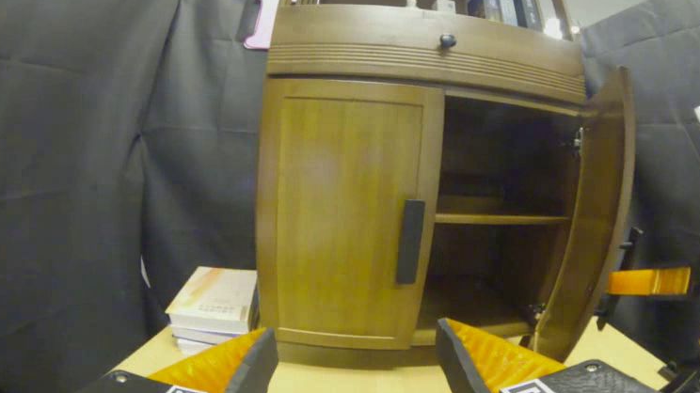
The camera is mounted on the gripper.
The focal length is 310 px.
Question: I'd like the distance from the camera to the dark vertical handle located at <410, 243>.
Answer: 456 mm.

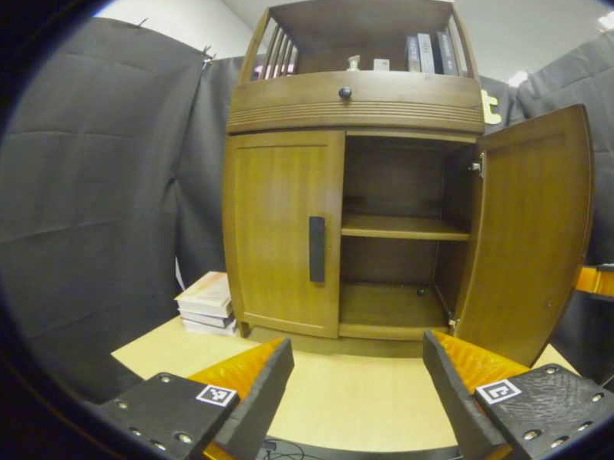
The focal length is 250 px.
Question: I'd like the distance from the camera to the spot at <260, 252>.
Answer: 576 mm.

